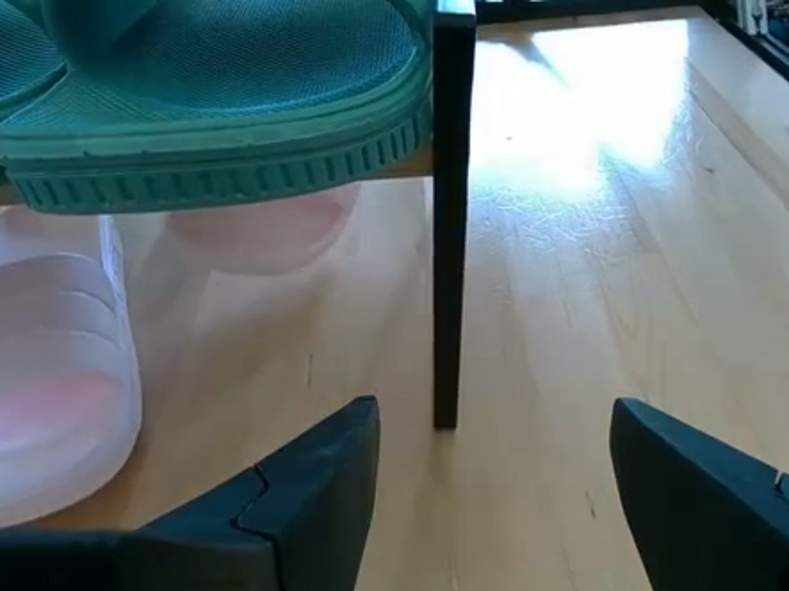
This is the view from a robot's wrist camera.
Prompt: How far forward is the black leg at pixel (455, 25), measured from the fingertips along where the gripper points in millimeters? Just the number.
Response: 67

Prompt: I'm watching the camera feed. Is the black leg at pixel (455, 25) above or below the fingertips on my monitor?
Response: Above.

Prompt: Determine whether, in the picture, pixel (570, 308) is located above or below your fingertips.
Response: Above.

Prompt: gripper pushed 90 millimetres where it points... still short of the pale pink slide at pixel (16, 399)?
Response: Yes.

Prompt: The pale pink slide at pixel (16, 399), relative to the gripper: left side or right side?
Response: left

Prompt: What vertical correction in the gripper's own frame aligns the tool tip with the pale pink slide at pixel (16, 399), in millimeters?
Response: 67 down

